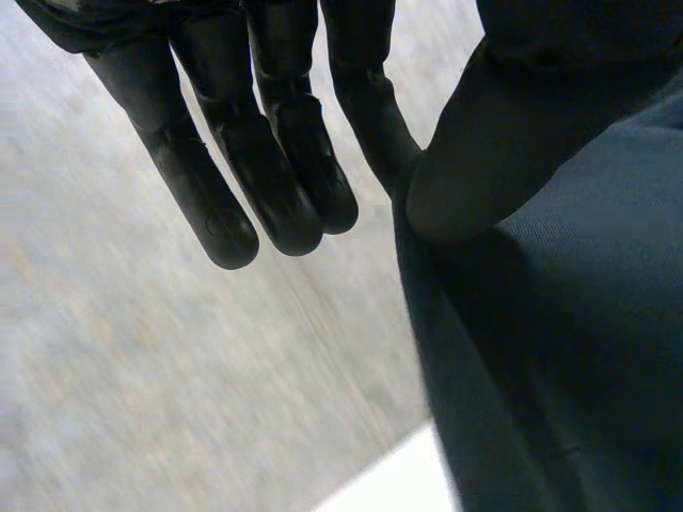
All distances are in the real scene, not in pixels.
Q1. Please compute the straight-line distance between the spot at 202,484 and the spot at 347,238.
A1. Straight line: 47 cm.

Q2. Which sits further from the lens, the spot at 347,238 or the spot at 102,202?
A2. It's the spot at 347,238.

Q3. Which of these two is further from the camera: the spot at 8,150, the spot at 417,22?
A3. The more distant is the spot at 417,22.

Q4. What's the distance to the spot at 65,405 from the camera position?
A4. The depth is 62 cm.

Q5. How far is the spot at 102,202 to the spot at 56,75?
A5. That's roughly 21 cm.

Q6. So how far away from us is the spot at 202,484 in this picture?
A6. Roughly 66 cm from the viewpoint.

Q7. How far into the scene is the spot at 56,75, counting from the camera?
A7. The spot at 56,75 sits about 65 cm away.

